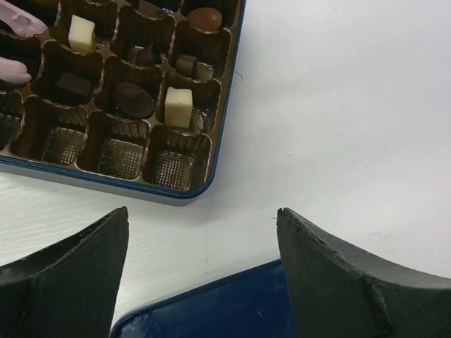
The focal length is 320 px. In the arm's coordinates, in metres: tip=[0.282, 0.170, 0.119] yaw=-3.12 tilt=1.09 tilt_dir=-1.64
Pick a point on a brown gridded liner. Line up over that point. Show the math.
Brown gridded liner: at (3, 118)
Spot straight below the gripper: (180, 225)
Gap right in the picture ≈ -0.139 m
Gap up in the picture ≈ 0.081 m
Picture right, in the arm's axes = (cos(yaw), sin(yaw)) = (cos(-3.12), sin(-3.12)) = (-1.000, -0.022)
Picture up, in the arm's axes = (-sin(yaw), cos(yaw)) = (0.022, -1.000)
Move = gap right × picture right + gap up × picture up = -0.139 × (-1.000, -0.022) + 0.081 × (0.022, -1.000) = (0.141, -0.078) m
New position = tip + move = (0.282, 0.170) + (0.141, -0.078) = (0.423, 0.092) m
Distance to move = √(0.141² + (-0.078)²) = 0.161 m
Already lined up (within 0.02 m)? 0.161 ≥ 0.02, so no
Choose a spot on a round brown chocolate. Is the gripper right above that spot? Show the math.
Round brown chocolate: at (133, 101)
Spot straight below the gripper: (180, 225)
Gap right in the picture ≈ -0.040 m
Gap up in the picture ≈ 0.095 m
Picture right, in the arm's axes = (cos(yaw), sin(yaw)) = (cos(-3.12), sin(-3.12)) = (-1.000, -0.022)
Picture up, in the arm's axes = (-sin(yaw), cos(yaw)) = (0.022, -1.000)
Move = gap right × picture right + gap up × picture up = -0.040 × (-1.000, -0.022) + 0.095 × (0.022, -1.000) = (0.042, -0.094) m
New position = tip + move = (0.282, 0.170) + (0.042, -0.094) = (0.324, 0.076) m
Distance to move = √(0.042² + (-0.094)²) = 0.103 m
Lined up (within 0.02 m)? 0.103 ≥ 0.02, so no
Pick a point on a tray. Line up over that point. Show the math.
Tray: at (226, 317)
Spot straight below the gripper: (180, 225)
Gap right in the picture ≈ 0.037 m
Gap up in the picture ≈ -0.071 m
Picture right, in the arm's axes = (cos(yaw), sin(yaw)) = (cos(-3.12), sin(-3.12)) = (-1.000, -0.022)
Picture up, in the arm's axes = (-sin(yaw), cos(yaw)) = (0.022, -1.000)
Move = gap right × picture right + gap up × picture up = 0.037 × (-1.000, -0.022) + (-0.071) × (0.022, -1.000) = (-0.039, 0.070) m
New position = tip + move = (0.282, 0.170) + (-0.039, 0.070) = (0.243, 0.240) m
Distance to move = √((-0.039)² + 0.070²) = 0.080 m
Already lined up (within 0.02 m)? 0.080 ≥ 0.02, so no
